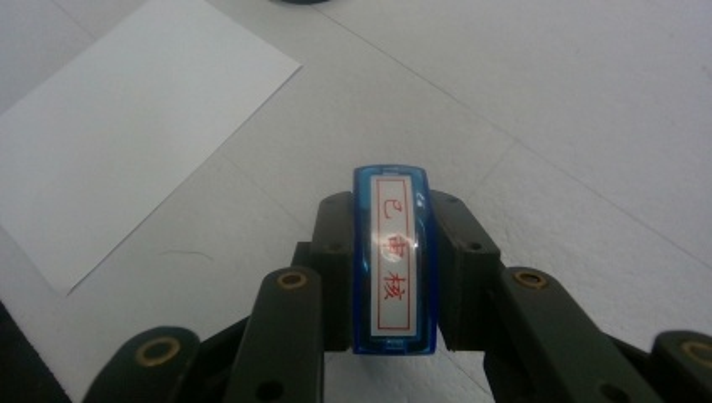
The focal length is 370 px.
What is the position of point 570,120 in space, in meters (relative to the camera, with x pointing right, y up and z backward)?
(0.097, 0.037, -0.164)

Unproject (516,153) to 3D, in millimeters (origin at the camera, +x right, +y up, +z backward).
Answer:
(71, 21, -160)

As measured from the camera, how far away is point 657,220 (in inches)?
5.75

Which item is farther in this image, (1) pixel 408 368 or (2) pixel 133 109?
(2) pixel 133 109

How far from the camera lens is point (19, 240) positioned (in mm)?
163

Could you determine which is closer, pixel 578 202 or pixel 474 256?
pixel 474 256

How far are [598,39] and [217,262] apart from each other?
20.8 centimetres

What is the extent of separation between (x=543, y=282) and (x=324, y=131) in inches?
4.82

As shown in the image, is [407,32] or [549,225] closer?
[549,225]

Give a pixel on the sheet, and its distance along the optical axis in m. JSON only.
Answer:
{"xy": [126, 141], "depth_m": 0.177}

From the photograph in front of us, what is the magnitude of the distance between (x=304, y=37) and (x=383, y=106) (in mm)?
60

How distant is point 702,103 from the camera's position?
16.2 cm

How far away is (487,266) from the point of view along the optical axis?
0.07 m

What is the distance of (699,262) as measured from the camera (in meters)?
0.14

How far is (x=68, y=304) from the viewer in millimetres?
152

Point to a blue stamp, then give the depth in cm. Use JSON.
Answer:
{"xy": [395, 277], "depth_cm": 8.1}

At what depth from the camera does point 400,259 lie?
0.08 metres

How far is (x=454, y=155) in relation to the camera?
0.532ft

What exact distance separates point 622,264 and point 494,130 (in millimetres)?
74
